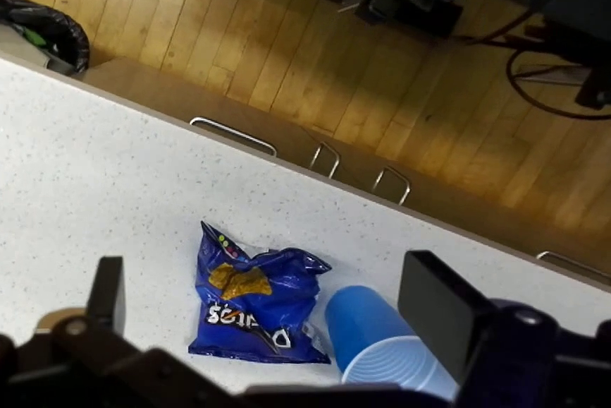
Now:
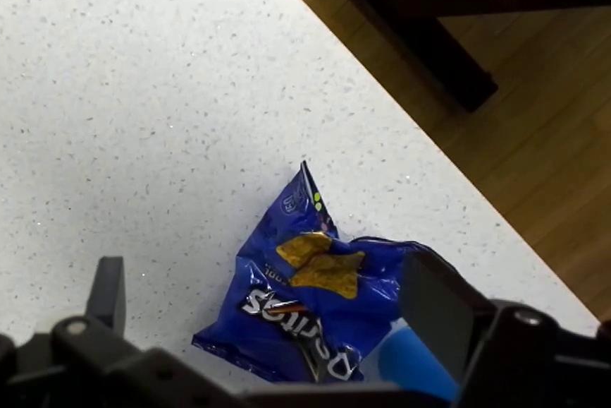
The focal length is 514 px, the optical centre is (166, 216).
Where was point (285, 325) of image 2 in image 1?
[239, 323]
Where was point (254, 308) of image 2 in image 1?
[215, 318]
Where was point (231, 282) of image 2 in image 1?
[200, 304]
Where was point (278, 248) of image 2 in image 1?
[209, 278]
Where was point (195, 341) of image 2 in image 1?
[190, 350]
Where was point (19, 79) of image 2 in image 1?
[20, 229]
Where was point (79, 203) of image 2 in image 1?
[85, 288]
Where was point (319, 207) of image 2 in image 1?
[226, 243]
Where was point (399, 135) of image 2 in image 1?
[267, 174]
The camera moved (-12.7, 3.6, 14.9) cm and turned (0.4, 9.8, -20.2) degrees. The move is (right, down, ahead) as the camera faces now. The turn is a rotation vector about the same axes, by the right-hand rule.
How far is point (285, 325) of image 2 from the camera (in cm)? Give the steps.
Same point in image 1: (239, 323)
Lens distortion: small
Without the rotation = (239, 323) rotated by (-0.4, -9.8, 20.2) degrees = (111, 330)
Shift in x = 111 - 285 = -174 px
Pixels from centre = 111 - 166 = -55 px
Depth = (focal length * move right - pixels from centre * move ahead) / shift = (514 * (-12.7) - (-55) * 14.9) / (-174) = (-6527.8 - (-819.5)) / (-174) = -5708.3 / (-174) = 32.8 cm
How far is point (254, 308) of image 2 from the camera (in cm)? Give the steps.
Same point in image 1: (215, 318)
Lens distortion: small
Without the rotation = (215, 318) rotated by (-0.4, -9.8, 20.2) degrees = (90, 317)
Shift in x = 90 - 254 = -164 px
Pixels from centre = 90 - 166 = -76 px
Depth = (focal length * move right - pixels from centre * move ahead) / shift = (514 * (-12.7) - (-76) * 14.9) / (-164) = (-6527.8 - (-1132.4)) / (-164) = -5395.4 / (-164) = 32.9 cm
